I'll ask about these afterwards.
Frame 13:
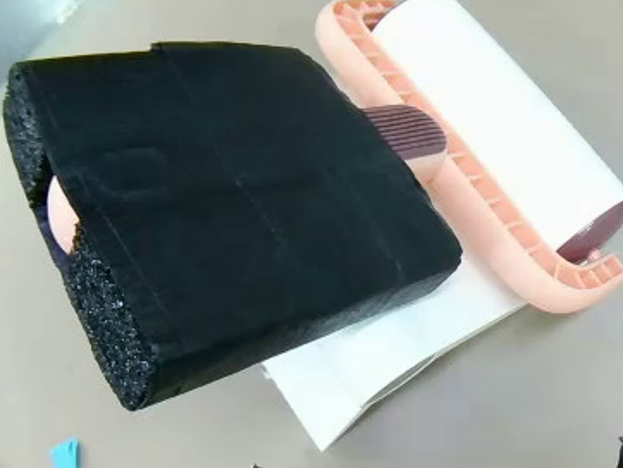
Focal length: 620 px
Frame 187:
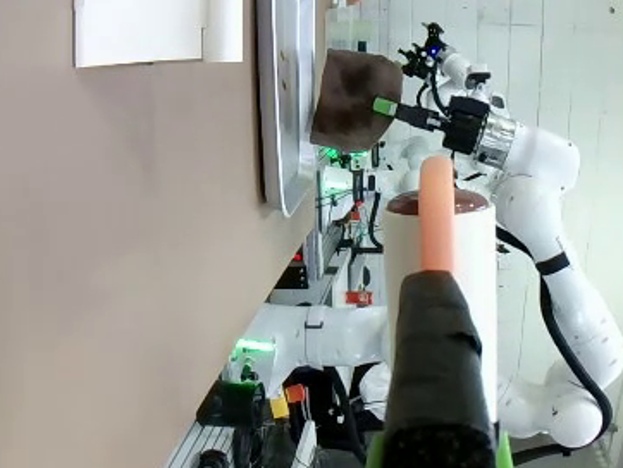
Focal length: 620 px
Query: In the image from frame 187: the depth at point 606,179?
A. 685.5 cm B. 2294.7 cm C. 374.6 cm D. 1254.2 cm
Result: C.
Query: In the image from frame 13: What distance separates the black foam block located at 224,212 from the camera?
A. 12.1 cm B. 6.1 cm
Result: A.
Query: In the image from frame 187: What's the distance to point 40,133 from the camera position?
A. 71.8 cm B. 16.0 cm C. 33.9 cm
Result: C.
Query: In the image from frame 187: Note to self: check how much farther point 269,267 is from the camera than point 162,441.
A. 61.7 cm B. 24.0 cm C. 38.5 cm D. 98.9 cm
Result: C.
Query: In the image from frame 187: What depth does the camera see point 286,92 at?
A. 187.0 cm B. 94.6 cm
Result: B.
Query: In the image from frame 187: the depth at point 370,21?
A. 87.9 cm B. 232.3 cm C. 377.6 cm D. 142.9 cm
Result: C.
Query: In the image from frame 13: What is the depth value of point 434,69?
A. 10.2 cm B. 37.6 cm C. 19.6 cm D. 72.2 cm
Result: C.
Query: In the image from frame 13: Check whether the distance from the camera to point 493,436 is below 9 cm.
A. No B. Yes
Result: A.
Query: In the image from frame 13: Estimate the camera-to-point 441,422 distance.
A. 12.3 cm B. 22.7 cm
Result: B.
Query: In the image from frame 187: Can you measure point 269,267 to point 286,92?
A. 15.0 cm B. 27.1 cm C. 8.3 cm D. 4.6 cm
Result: B.
